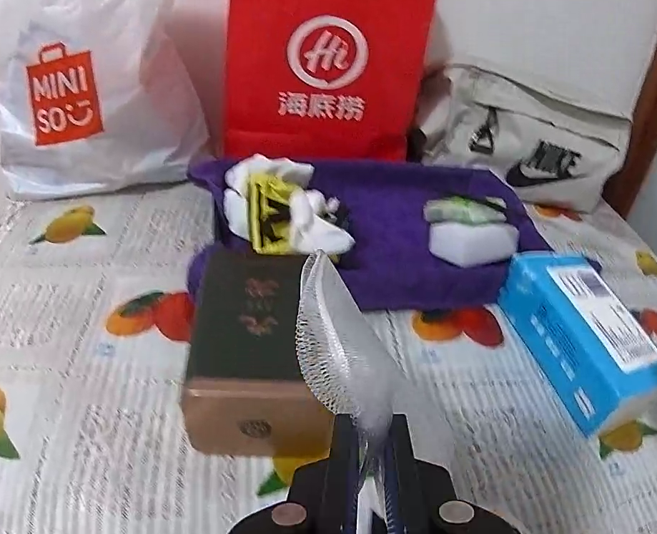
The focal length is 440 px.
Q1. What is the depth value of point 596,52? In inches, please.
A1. 23.2 in

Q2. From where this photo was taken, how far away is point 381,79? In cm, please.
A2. 47.5 cm

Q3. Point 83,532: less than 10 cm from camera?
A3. Nope

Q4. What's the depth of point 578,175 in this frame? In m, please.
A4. 0.551 m

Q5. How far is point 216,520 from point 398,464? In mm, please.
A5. 170 mm

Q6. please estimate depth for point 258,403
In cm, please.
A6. 21.3 cm

